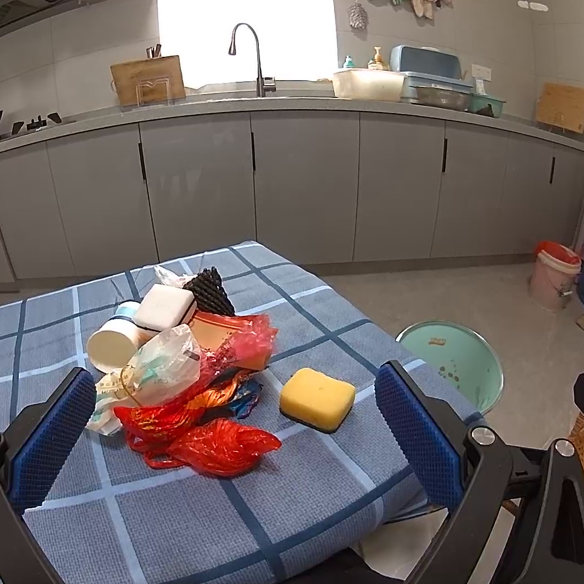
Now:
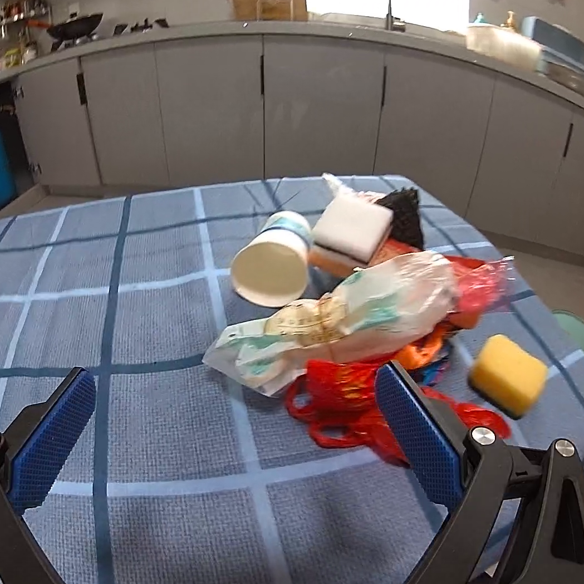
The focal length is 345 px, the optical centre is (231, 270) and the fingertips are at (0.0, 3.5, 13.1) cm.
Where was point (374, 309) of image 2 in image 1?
[148, 369]
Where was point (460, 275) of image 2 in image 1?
[237, 332]
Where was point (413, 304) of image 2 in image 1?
[166, 363]
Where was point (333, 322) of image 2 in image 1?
[128, 381]
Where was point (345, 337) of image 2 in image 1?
[138, 390]
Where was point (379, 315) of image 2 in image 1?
[149, 373]
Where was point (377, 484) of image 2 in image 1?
[195, 491]
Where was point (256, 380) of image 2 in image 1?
[95, 425]
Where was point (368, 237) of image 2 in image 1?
[171, 315]
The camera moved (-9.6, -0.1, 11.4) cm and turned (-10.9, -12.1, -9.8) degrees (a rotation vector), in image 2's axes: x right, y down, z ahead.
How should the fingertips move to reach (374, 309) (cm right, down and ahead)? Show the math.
In image 1: (148, 369)
Lens distortion: too large to triangulate
Depth by eye ≈ 17.7 cm
Right of the camera ≈ 7.9 cm
Down from the camera ≈ 2.1 cm
From the fingertips = (right, down, depth) - fingertips = (7.9, 2.1, 17.7) - (0.0, 3.5, 13.1) = (7.9, -1.4, 4.6) cm
If I closed now, would that point be between the fingertips? no
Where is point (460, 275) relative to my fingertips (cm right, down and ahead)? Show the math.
In image 1: (237, 332)
Lens distortion: too large to triangulate
Depth by eye ≈ 20.7 cm
Right of the camera ≈ 16.4 cm
Down from the camera ≈ 0.4 cm
From the fingertips = (right, down, depth) - fingertips = (16.4, 0.4, 20.7) - (0.0, 3.5, 13.1) = (16.4, -3.1, 7.6) cm
If I closed now, would that point be between the fingertips? no
